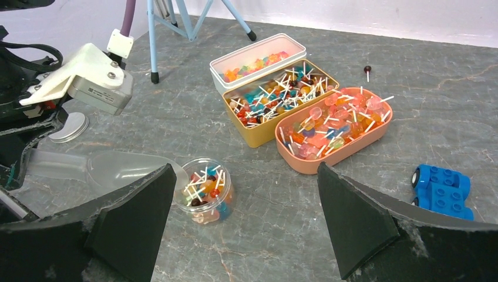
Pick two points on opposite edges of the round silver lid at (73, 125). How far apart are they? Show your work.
Actual size ≈ 8.1 cm
Edges: (57, 143), (84, 114)
Size in the image = √((84 − 57)² + (143 − 114)²) = 40 px
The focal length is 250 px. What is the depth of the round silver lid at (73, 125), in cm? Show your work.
Depth = focal length × actual size ÷ size in the image = 250 × 8.1 ÷ 40 = 50.6 cm
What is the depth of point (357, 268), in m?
0.096
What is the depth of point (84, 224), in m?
0.069
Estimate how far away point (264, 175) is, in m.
0.409
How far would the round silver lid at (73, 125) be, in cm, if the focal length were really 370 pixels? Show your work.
Depth = focal length × actual size ÷ size in the image = 370 × 8.1 ÷ 40 = 74.9 cm
